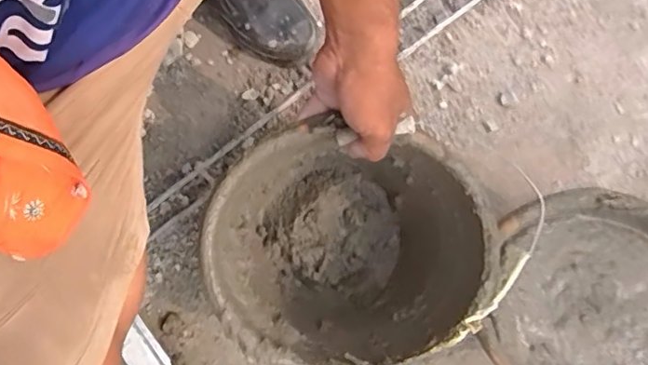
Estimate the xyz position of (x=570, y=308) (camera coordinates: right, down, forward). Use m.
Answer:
(0.254, 0.132, 0.664)

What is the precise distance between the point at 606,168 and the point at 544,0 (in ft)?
0.849

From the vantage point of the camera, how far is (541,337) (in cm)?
65.1

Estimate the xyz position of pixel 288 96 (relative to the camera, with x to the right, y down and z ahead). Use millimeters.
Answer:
(-53, -120, 773)

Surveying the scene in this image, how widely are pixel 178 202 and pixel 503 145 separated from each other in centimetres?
46.4

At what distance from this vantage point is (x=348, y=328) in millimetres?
648

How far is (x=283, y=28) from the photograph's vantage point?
0.757 metres

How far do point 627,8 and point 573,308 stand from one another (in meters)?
0.494

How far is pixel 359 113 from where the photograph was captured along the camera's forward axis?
0.501m

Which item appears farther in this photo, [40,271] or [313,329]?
[313,329]

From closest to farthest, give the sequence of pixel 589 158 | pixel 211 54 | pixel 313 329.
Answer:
pixel 313 329 → pixel 211 54 → pixel 589 158

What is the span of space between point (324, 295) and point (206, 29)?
15.84 inches

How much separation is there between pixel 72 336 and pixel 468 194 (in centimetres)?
39.8

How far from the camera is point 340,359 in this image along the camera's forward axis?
1.898 ft

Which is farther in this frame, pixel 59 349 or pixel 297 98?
pixel 297 98

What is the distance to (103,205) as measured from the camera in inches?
17.21

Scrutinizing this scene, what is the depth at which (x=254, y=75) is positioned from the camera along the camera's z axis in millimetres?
778

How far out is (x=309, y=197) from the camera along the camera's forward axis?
71.0 cm

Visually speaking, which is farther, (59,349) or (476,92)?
(476,92)

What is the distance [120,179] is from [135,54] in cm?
10.8

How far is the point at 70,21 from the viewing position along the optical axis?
31.9 cm

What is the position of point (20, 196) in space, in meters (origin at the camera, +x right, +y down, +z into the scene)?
(-0.202, 0.009, 0.344)

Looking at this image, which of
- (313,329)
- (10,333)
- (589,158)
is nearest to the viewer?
(10,333)
